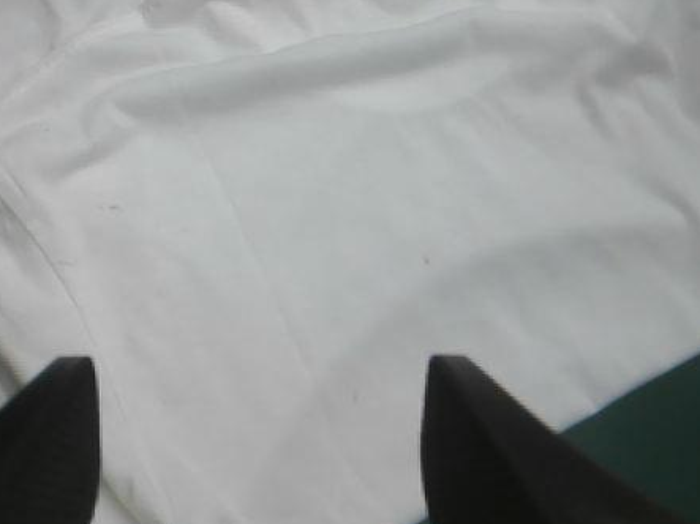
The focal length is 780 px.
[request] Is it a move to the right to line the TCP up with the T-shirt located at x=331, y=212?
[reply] yes
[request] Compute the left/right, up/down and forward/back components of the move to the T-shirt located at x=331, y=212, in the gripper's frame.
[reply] right 0.036 metres, down 0.070 metres and forward 0.264 metres
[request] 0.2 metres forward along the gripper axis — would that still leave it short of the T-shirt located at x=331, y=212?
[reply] yes
